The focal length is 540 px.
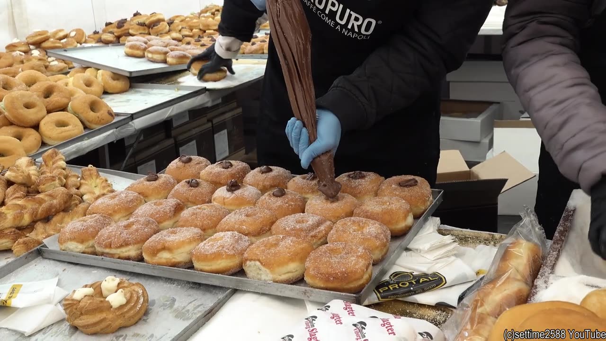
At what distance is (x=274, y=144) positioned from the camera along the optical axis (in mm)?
2633

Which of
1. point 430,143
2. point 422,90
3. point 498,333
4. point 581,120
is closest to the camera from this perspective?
point 498,333

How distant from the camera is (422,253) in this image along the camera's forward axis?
1604mm

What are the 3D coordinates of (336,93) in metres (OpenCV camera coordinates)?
(0.12, -0.27, 1.89)

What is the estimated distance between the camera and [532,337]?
32.1 inches

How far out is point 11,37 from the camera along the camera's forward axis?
475 cm

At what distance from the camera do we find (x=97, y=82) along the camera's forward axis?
3.58 metres

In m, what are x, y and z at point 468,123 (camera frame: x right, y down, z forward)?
(1.42, -0.40, 4.67)

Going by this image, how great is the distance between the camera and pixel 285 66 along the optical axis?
1.67 metres

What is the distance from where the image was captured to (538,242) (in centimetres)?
128

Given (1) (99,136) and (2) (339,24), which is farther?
(1) (99,136)

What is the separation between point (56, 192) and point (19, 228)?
18cm

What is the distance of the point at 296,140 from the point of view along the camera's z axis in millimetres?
1847

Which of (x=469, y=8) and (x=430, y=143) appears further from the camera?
(x=430, y=143)

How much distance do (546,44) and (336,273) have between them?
92 cm

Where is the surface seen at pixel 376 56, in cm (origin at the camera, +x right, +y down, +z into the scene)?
(27, -42, 198)

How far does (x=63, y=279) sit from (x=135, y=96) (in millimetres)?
2235

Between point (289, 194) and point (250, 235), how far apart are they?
0.27 m

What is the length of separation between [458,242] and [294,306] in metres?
0.59

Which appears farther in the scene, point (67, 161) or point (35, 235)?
point (67, 161)

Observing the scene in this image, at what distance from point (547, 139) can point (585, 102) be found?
0.13 m

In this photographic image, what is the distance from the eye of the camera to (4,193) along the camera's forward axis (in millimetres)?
2035

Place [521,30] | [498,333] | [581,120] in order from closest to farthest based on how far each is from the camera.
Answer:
[498,333]
[581,120]
[521,30]
